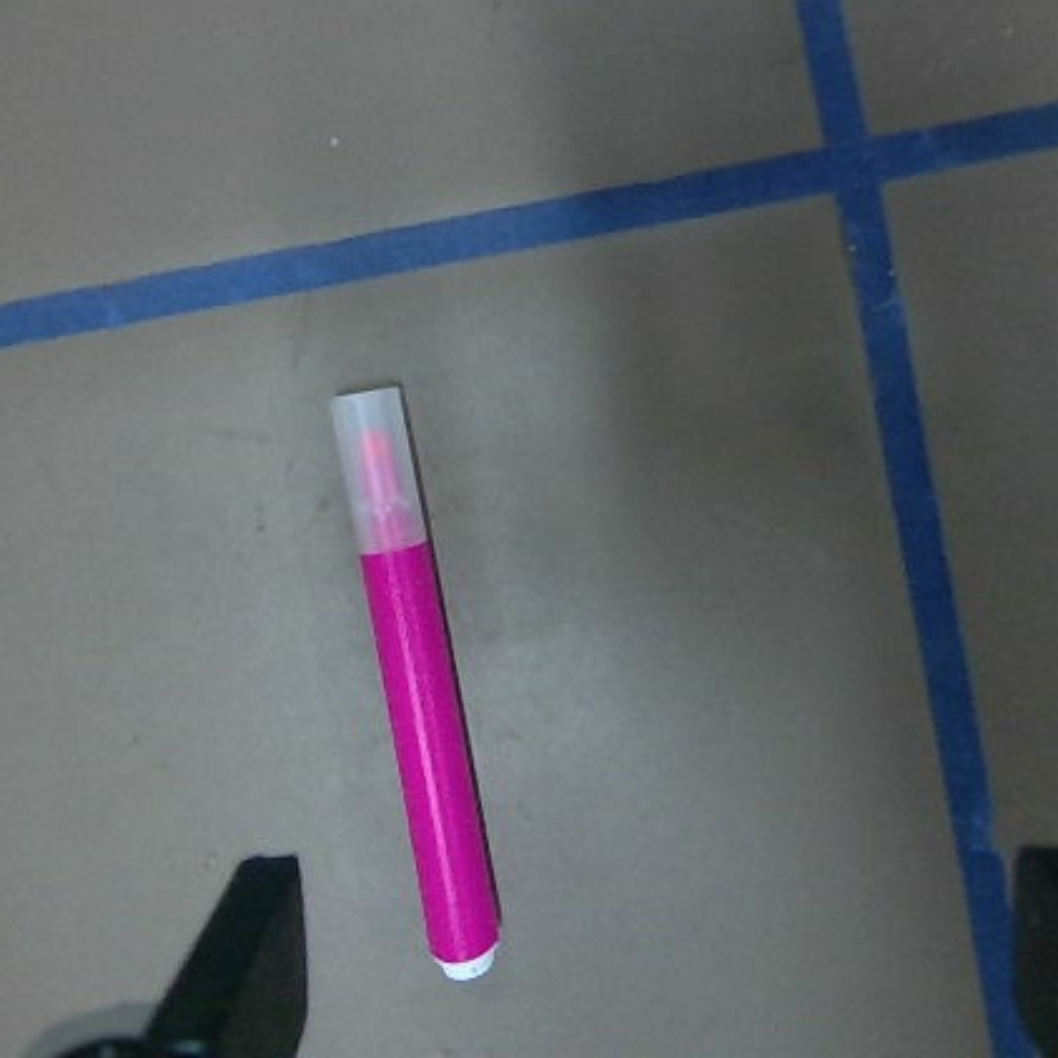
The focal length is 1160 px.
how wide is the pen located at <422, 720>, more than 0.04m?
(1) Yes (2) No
2
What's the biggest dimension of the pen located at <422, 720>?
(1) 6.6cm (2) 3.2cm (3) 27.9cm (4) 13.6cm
4
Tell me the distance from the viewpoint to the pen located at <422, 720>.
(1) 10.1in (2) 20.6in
1
